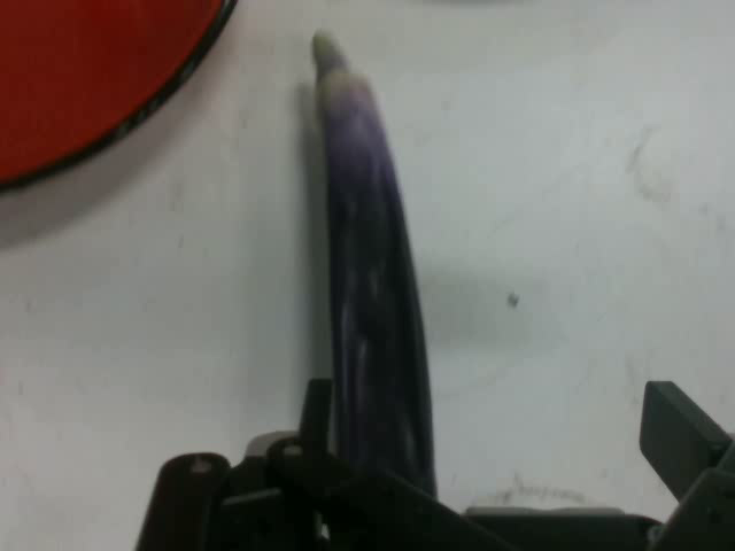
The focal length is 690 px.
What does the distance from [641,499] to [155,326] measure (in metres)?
0.198

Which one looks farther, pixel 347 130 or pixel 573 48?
pixel 573 48

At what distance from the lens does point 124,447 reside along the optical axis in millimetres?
268

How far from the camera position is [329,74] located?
0.893 ft

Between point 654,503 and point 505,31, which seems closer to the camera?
point 654,503

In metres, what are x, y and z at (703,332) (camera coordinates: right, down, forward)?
(0.131, 0.023, 0.274)

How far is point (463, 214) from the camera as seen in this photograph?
282mm

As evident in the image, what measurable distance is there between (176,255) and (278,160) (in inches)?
2.24

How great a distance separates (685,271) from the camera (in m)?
0.278

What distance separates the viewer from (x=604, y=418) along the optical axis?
269 mm

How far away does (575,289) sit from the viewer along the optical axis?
0.909ft

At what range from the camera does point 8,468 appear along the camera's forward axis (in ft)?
0.876

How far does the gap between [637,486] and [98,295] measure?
22.2cm

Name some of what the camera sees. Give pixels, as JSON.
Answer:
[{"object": "eggplant", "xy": [368, 288]}]

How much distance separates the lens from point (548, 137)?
28.8 centimetres

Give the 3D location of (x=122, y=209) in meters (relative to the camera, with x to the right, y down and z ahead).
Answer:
(-0.100, -0.027, 0.284)

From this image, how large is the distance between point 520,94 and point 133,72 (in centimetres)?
15.5
